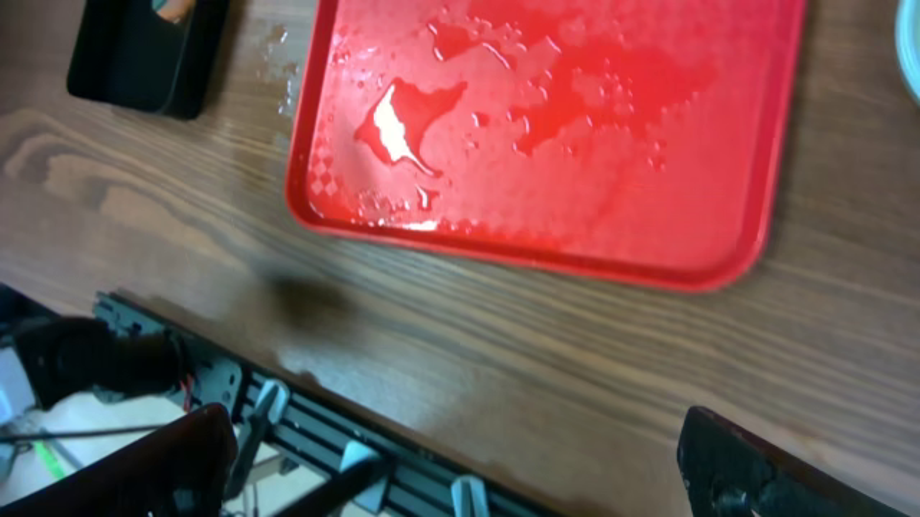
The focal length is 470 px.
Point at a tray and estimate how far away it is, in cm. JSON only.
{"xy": [535, 134], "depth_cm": 38.5}
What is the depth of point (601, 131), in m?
0.367
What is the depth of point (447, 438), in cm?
39.2
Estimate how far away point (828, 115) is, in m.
0.317
